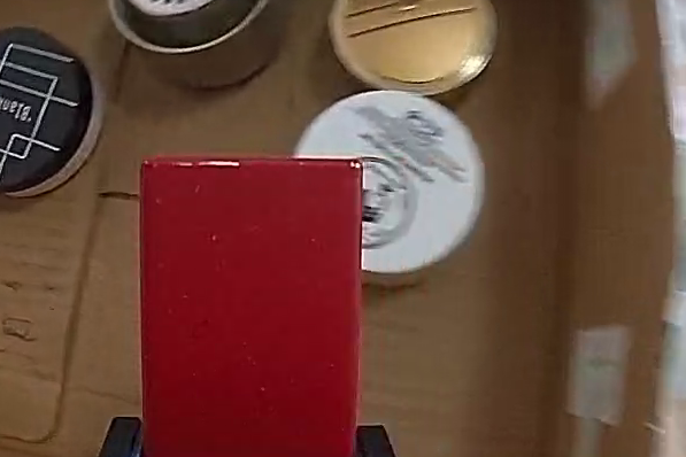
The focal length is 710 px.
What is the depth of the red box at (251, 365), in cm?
10.1
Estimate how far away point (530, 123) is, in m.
0.270
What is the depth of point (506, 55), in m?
0.276
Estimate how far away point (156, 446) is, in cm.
10.2
